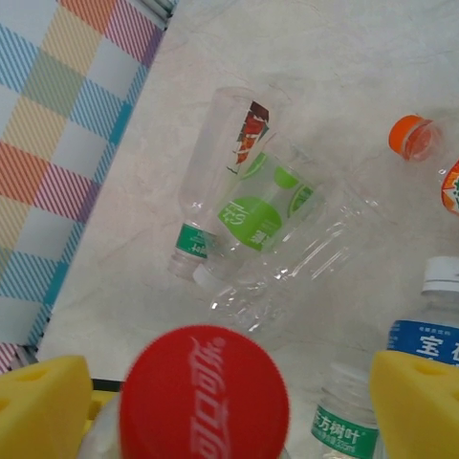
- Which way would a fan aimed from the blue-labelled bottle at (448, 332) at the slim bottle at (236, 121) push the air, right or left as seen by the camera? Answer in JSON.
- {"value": "left"}
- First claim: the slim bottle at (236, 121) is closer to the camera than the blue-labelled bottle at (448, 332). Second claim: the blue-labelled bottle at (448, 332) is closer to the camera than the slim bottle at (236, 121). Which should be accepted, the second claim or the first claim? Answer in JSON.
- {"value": "the second claim"}
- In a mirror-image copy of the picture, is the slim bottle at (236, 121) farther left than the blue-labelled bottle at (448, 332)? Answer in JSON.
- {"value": "no"}
